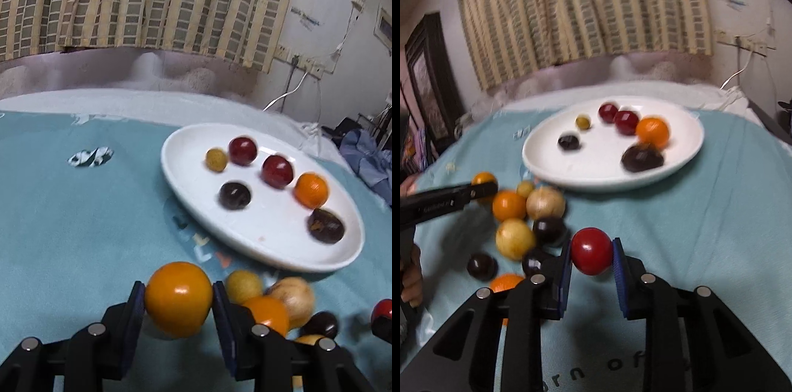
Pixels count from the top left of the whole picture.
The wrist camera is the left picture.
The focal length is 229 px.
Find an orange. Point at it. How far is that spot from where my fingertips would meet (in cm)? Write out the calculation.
Where the fingertips would meet: at (176, 288), depth ≈ 13.1 cm
Orange: at (179, 298), depth ≈ 9.9 cm
Forward = object depth − fingertip depth = 9.9 − 13.1 = -3.2 cm
Right of the fingertips ≈ 0.1 cm
Down from the fingertips ≈ -0.4 cm
Straight-line distance = √(forward² + right² + down²) = √((-3.2)² + 0.1² + (-0.4)²) = 3.2 cm
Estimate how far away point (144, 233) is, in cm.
18.3
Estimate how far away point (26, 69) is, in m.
0.628
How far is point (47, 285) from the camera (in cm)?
13.7
